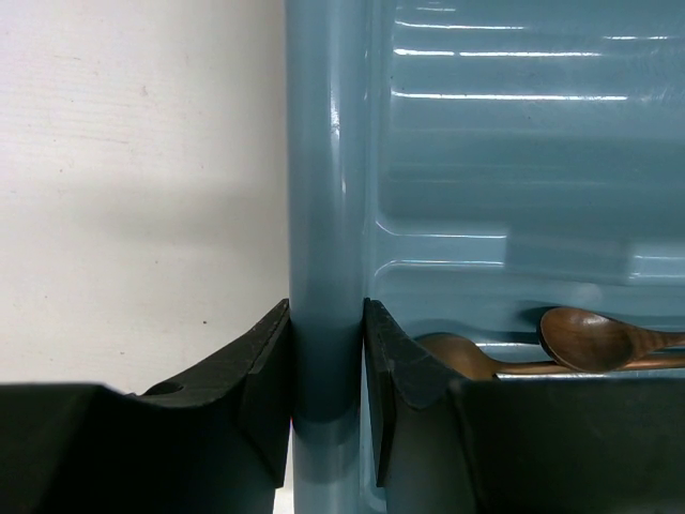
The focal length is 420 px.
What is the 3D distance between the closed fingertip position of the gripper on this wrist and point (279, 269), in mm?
74

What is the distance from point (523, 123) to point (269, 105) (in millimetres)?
118

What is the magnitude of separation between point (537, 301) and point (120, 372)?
226 millimetres

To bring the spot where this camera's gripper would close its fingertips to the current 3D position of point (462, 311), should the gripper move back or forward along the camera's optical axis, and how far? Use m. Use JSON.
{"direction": "forward", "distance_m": 0.056}

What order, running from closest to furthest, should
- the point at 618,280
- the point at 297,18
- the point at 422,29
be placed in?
the point at 297,18 < the point at 422,29 < the point at 618,280

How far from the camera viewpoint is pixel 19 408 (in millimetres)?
33

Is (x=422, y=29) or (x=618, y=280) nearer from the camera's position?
(x=422, y=29)

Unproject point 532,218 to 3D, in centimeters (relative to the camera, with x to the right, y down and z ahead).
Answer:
(8.8, -2.1, 19.7)

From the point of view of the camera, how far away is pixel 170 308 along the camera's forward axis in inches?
8.78

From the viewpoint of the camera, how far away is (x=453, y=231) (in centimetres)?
19.9

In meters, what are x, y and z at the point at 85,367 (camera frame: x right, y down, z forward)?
(-0.146, 0.059, 0.232)

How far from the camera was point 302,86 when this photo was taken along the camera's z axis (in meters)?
0.111

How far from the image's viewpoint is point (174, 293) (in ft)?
0.725

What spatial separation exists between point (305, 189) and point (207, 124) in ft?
0.371

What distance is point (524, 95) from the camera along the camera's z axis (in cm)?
18.5

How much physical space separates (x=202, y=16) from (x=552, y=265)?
0.202 meters

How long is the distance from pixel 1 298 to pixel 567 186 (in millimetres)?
297

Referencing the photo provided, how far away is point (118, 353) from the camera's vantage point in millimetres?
230

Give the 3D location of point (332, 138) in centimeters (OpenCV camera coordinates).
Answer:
(-0.4, -3.3, 11.2)

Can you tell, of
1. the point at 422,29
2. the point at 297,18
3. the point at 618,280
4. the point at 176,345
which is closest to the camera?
the point at 297,18

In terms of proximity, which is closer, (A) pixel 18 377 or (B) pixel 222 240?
(B) pixel 222 240

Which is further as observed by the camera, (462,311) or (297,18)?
(462,311)

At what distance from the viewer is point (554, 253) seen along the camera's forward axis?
0.656 feet

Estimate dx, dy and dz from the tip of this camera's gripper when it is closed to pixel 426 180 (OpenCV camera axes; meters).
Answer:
(0.043, -0.055, 0.045)

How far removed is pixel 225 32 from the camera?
0.634 feet

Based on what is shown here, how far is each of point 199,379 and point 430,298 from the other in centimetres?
14.3

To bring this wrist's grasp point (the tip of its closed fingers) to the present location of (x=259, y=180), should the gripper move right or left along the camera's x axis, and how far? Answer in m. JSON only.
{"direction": "left", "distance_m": 0.037}
